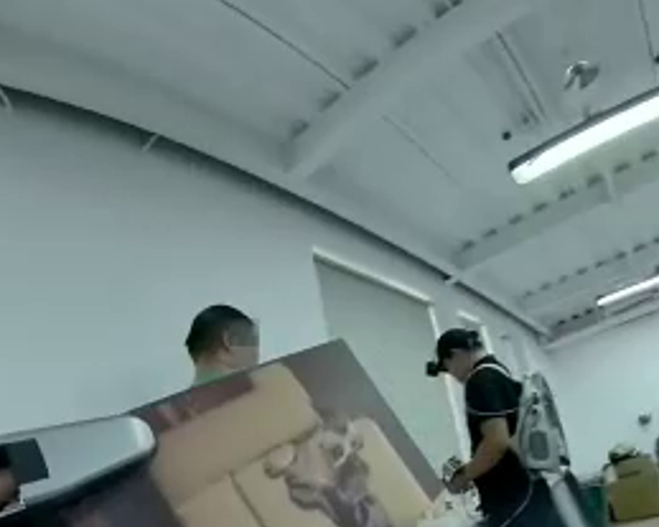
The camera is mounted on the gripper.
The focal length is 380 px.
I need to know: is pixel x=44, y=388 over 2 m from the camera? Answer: No
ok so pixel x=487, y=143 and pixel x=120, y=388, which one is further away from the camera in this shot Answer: Pixel x=487, y=143
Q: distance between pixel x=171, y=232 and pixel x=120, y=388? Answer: 0.75 m
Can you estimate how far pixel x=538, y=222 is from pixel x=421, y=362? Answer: 1.56 m
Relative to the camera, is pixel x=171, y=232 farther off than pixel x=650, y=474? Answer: No
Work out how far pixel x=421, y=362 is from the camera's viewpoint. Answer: 2.88 m
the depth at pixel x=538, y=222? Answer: 3.06 m
